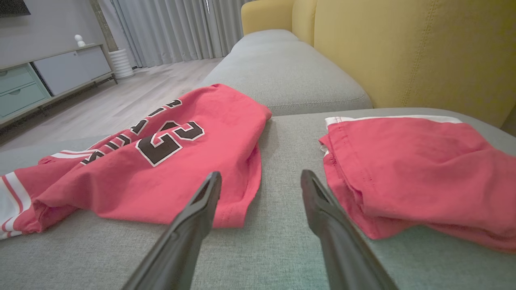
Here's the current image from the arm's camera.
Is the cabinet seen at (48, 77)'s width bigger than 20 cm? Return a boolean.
True
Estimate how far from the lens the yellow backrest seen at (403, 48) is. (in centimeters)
42.6 cm
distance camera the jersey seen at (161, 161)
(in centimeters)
23.4 cm
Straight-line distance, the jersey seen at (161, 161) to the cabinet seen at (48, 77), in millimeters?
2438 mm
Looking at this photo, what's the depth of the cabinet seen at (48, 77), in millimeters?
1701 mm
